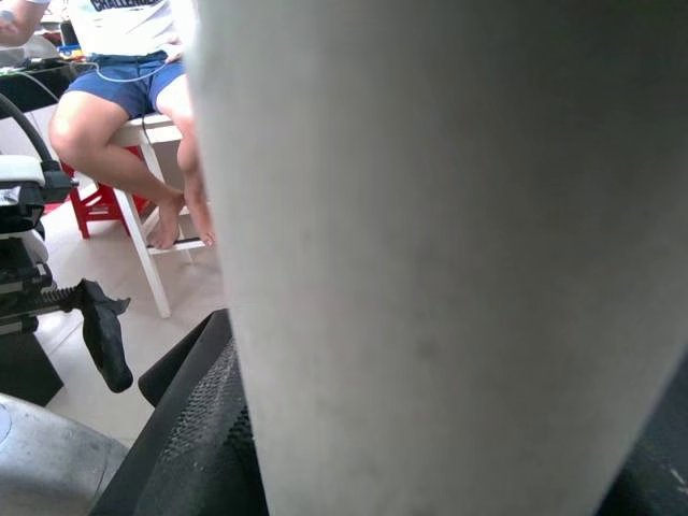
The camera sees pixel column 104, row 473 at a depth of 15.0 inches.
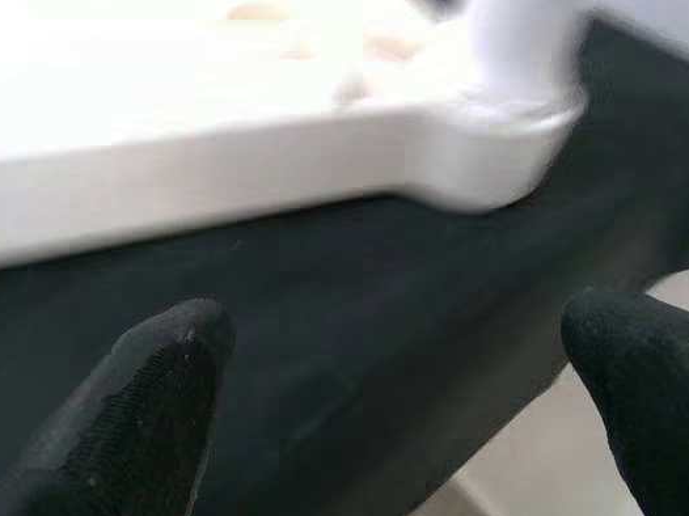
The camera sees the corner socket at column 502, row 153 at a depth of 8.1 inches.
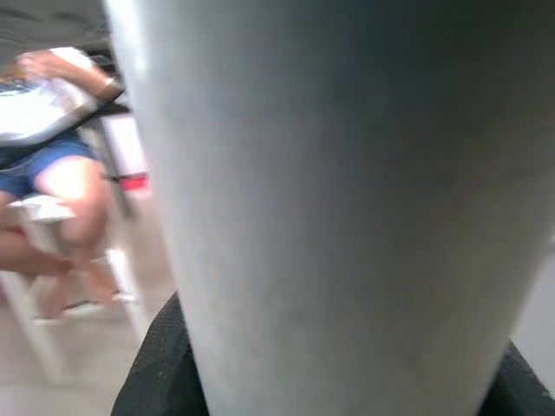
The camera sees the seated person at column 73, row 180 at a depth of 36.3 inches.
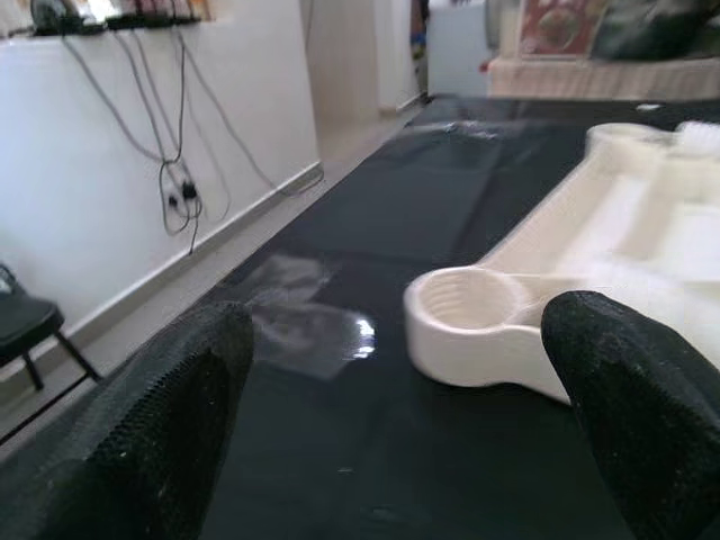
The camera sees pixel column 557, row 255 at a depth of 11.2 inches.
